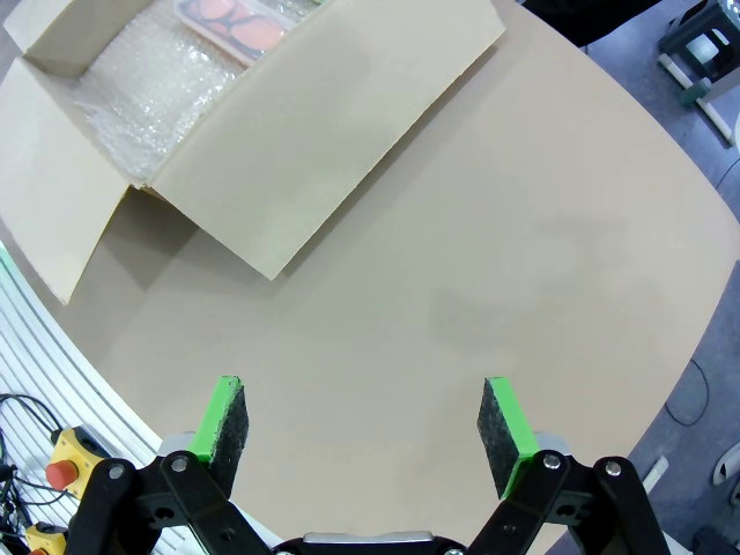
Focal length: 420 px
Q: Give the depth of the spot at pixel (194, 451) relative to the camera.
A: about 9.6 cm
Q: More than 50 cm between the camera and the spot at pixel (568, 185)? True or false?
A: false
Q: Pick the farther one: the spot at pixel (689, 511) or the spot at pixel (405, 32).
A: the spot at pixel (689, 511)
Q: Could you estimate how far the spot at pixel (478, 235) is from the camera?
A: about 36.8 cm
